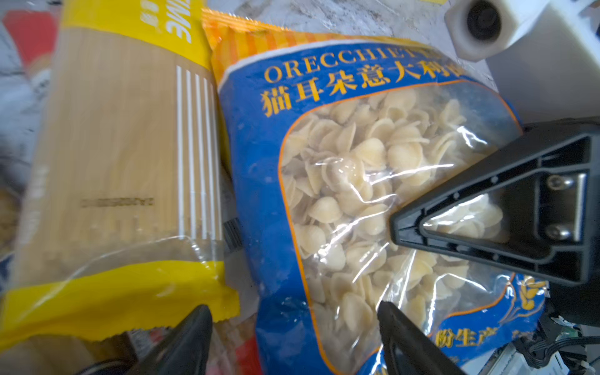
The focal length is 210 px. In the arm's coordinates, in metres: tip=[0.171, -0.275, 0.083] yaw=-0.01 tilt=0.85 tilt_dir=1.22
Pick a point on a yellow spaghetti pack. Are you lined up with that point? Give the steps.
Yellow spaghetti pack: at (117, 263)
Spot straight below the gripper: (293, 319)
Offset right in the image ≈ -0.076 m
Offset up in the image ≈ 0.023 m
Image right, in the arm's axes = (cos(yaw), sin(yaw)) = (cos(-0.01), sin(-0.01)) = (1.000, -0.010)
Image up, in the arm's axes = (-sin(yaw), cos(yaw)) = (0.010, 1.000)
Move = offset right × image right + offset up × image up = -0.076 × (1.000, -0.010) + 0.023 × (0.010, 1.000) = (-0.076, 0.024) m
Goal = tip + move = (0.171, -0.275) + (-0.076, 0.024) = (0.095, -0.251) m
Distance to move = √((-0.076)² + 0.024²) = 0.080 m
Lined up (within 0.02 m)? 0.080 ≥ 0.02, so no
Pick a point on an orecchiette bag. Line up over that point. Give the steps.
Orecchiette bag: at (359, 119)
Spot straight below the gripper: (293, 319)
Offset right in the image ≈ 0.030 m
Offset up in the image ≈ 0.093 m
Image right, in the arm's axes = (cos(yaw), sin(yaw)) = (cos(-0.01), sin(-0.01)) = (1.000, -0.010)
Image up, in the arm's axes = (-sin(yaw), cos(yaw)) = (0.010, 1.000)
Move = offset right × image right + offset up × image up = 0.030 × (1.000, -0.010) + 0.093 × (0.010, 1.000) = (0.031, 0.093) m
Goal = tip + move = (0.171, -0.275) + (0.031, 0.093) = (0.202, -0.182) m
Distance to move = √(0.031² + 0.093²) = 0.098 m
Lined up before the move (within 0.02 m)? 0.098 ≥ 0.02, so no
